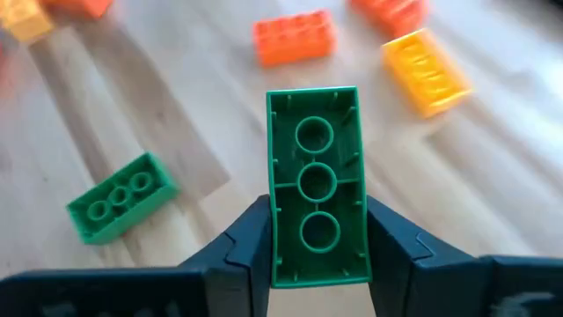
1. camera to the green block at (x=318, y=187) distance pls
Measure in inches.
about 3.8 in
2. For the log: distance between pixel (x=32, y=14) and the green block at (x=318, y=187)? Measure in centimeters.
about 32.5 cm
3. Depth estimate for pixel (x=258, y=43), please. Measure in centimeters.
about 23.5 cm
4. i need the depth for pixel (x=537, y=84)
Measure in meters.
about 0.238 m
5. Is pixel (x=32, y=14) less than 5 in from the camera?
no
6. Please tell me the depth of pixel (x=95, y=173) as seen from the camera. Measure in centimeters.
about 22.1 cm
